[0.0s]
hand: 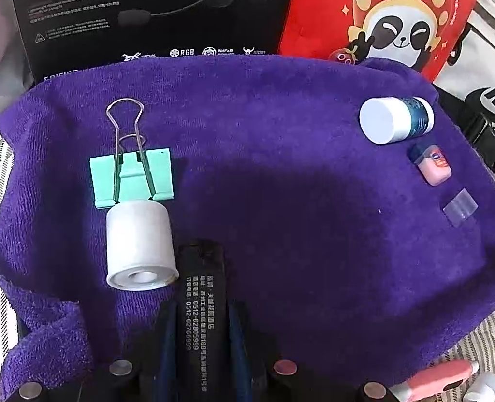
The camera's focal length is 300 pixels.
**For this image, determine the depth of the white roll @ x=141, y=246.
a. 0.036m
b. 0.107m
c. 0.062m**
b

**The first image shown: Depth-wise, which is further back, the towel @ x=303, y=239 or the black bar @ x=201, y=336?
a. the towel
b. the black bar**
a

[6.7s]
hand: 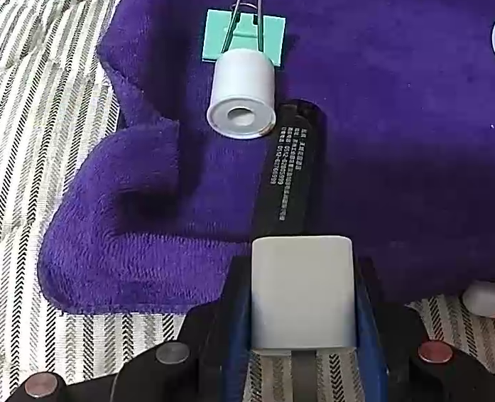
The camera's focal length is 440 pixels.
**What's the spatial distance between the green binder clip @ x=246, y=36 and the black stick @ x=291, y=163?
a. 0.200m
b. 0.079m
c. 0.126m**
b

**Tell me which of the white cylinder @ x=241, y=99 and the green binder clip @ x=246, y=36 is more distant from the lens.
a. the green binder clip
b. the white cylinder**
a

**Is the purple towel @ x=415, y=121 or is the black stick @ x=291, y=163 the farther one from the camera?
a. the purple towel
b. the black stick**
a

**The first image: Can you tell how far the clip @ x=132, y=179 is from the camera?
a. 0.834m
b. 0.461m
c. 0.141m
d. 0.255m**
c

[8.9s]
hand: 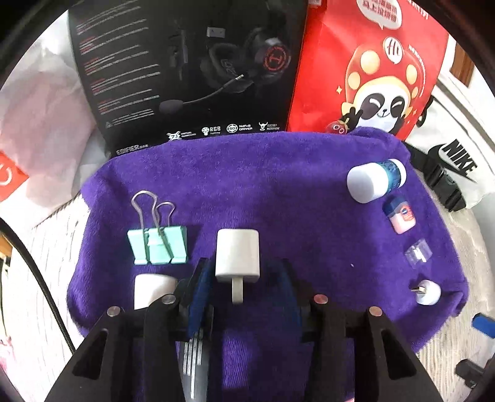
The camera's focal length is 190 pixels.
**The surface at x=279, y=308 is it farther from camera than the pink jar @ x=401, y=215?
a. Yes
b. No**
b

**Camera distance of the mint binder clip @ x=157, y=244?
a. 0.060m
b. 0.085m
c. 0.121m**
c

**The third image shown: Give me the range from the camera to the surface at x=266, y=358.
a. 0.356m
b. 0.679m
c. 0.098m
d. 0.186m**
c

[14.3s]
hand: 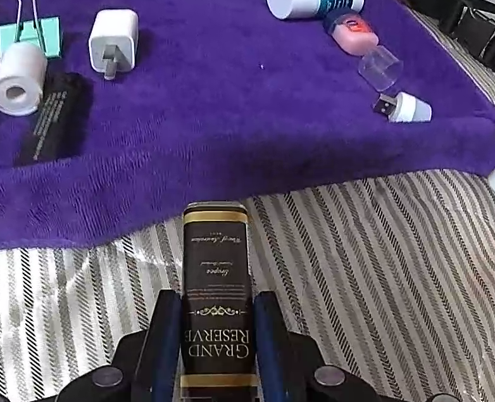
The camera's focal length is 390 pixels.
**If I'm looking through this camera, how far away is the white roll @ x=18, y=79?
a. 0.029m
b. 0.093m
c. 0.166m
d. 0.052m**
c

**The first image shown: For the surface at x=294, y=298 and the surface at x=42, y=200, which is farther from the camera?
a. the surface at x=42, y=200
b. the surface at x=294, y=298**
b

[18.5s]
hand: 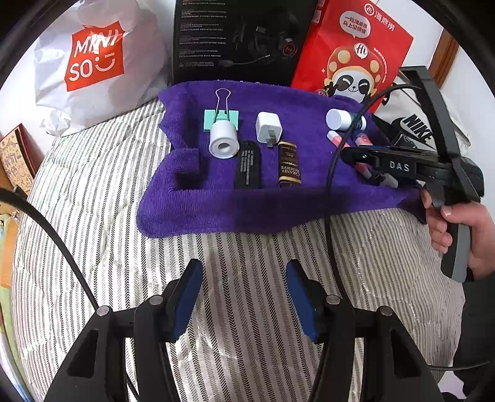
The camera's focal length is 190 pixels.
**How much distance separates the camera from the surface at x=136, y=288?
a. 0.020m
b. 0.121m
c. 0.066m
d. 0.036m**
b

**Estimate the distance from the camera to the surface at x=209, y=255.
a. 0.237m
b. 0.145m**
b

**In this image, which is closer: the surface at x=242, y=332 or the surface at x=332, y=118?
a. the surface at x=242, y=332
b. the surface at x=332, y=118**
a

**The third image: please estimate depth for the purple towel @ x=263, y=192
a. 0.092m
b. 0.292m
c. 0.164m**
c

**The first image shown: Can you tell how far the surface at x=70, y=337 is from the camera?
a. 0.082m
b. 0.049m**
a

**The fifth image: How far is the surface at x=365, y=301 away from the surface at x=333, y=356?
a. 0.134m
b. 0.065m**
a

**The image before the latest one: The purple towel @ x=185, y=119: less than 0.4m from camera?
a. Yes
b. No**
a

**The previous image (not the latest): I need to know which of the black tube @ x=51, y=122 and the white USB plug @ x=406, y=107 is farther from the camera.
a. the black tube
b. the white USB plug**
b

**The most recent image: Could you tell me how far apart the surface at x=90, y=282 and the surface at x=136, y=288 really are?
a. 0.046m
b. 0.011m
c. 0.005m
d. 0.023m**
a

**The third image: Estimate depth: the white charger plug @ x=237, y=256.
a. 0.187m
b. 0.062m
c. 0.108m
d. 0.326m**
c

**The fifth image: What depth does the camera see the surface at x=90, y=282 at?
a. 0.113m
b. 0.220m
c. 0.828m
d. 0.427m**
a

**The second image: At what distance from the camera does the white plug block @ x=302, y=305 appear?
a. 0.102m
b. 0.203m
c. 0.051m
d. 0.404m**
a

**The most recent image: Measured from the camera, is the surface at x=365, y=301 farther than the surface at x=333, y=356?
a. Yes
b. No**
a

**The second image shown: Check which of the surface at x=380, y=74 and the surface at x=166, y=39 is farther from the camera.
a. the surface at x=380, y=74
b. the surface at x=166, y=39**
a

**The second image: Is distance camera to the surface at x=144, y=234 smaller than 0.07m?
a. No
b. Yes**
a

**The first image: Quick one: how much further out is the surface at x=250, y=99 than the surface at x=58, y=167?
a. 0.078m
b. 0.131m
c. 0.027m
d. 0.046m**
a

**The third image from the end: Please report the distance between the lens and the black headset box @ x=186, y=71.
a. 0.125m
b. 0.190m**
a

